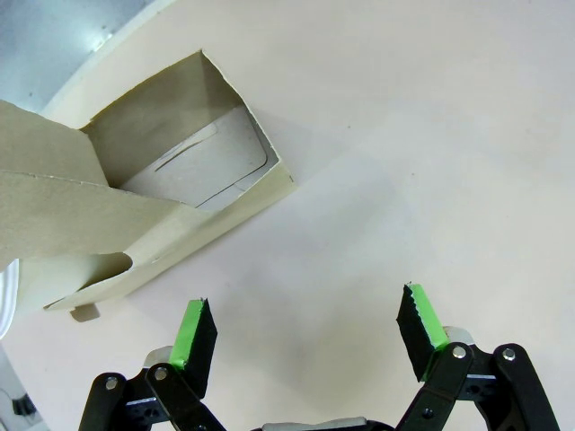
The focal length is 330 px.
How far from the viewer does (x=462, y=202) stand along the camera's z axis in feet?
0.758

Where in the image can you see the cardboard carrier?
(171, 193)

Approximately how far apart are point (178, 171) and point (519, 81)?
1.066ft

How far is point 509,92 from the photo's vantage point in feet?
0.761

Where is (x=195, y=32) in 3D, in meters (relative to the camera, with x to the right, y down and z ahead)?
(-0.089, -0.183, 0.272)

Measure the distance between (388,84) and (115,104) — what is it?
0.207 metres

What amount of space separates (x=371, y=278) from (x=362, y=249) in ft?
0.077

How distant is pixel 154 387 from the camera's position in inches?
3.05

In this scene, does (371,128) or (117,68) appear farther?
(117,68)

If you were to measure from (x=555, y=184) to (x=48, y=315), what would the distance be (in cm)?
51.2

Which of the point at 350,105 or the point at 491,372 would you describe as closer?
the point at 491,372

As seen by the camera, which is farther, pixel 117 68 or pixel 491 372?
pixel 117 68

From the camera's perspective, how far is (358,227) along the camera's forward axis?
0.786 ft

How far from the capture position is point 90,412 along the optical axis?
66 mm

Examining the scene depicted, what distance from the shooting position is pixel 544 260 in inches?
8.54

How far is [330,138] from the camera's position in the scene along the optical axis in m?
0.248

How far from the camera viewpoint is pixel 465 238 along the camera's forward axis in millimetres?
228

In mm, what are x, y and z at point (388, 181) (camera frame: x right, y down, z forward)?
(77, -29, 240)
